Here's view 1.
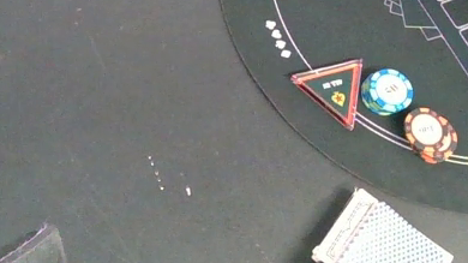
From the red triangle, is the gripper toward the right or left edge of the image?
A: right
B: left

B: left

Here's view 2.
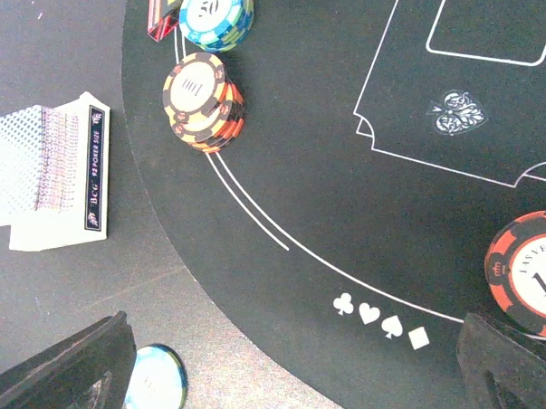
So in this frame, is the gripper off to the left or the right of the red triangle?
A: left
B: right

B: right

